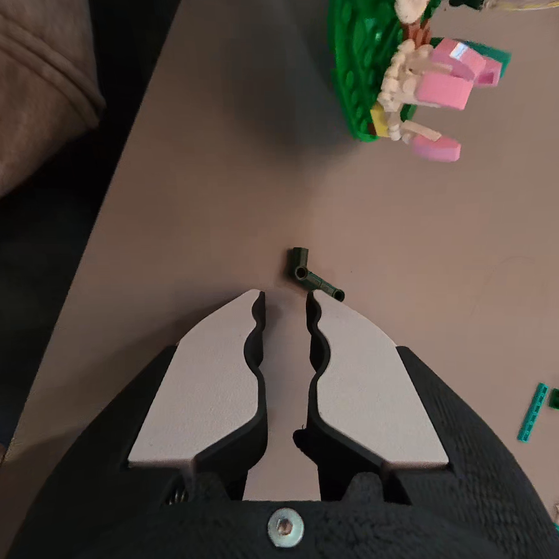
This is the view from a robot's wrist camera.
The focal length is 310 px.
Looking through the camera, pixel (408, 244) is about 18.3cm away.
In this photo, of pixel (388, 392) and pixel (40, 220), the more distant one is pixel (40, 220).
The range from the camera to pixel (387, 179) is 17.8cm.
